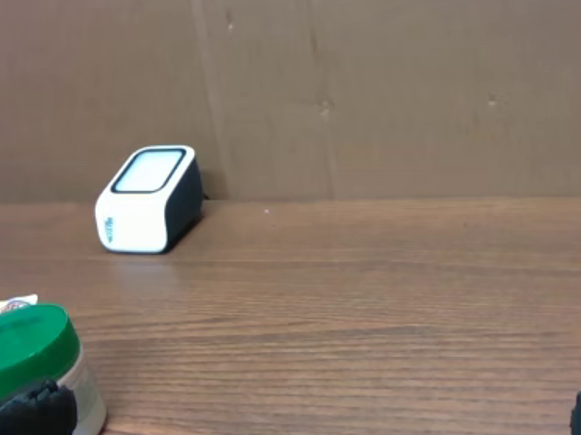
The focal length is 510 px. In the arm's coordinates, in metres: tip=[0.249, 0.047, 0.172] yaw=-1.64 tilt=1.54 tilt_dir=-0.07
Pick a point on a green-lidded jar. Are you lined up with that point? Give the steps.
Green-lidded jar: at (19, 349)
Where the gripper would land if it went straight down: below the picture
Error right in the picture ~ -0.196 m
Error up in the picture ~ 0.160 m
Picture right, in the arm's axes = (cos(yaw), sin(yaw)) = (cos(-1.64), sin(-1.64)) = (-0.069, -0.998)
Picture up, in the arm's axes = (-sin(yaw), cos(yaw)) = (0.998, -0.069)
Move = error right * picture right + error up * picture up = -0.196 * (-0.069, -0.998) + 0.160 * (0.998, -0.069) = (0.173, 0.185) m
Goal = tip + move = (0.249, 0.047) + (0.173, 0.185) = (0.422, 0.232) m
Distance to move = sqrt(0.173**2 + 0.185**2) = 0.253 m
Lined up (within 0.02 m)? 0.253 >= 0.02, so no
